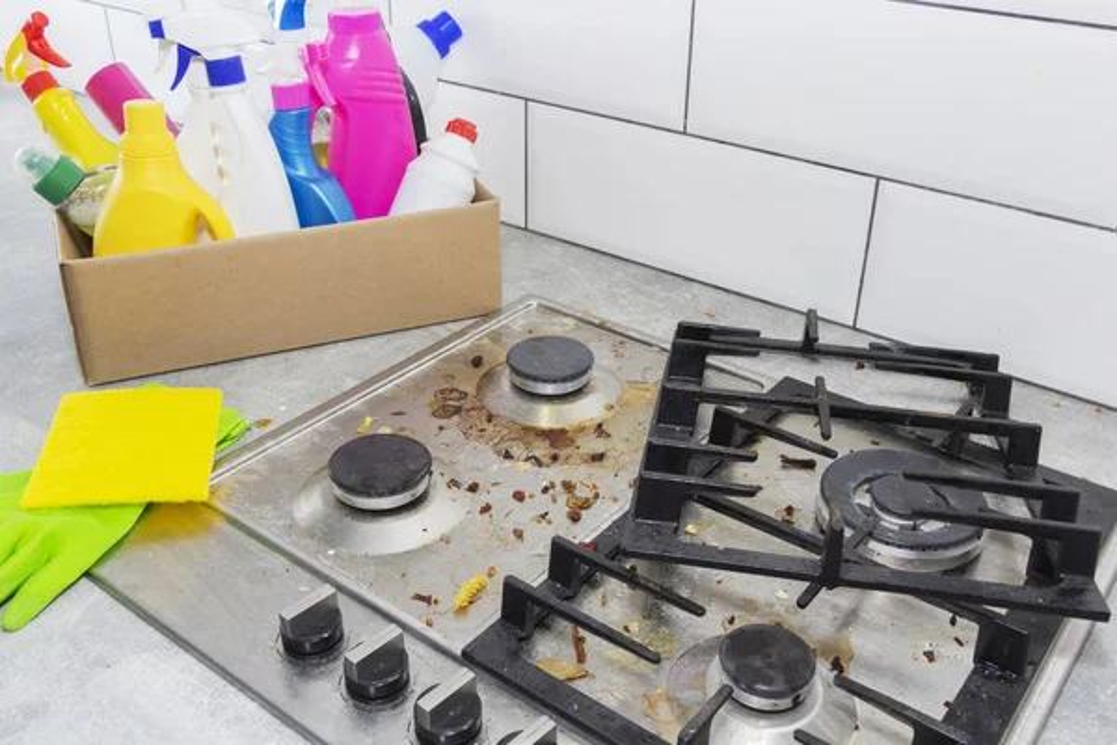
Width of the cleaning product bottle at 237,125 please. 0.3 ft, roughly.
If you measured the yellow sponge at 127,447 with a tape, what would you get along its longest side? Maybe 0.5 ft.
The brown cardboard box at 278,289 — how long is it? I'd guess 1.3 ft.
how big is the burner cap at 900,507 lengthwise around 0.4 ft
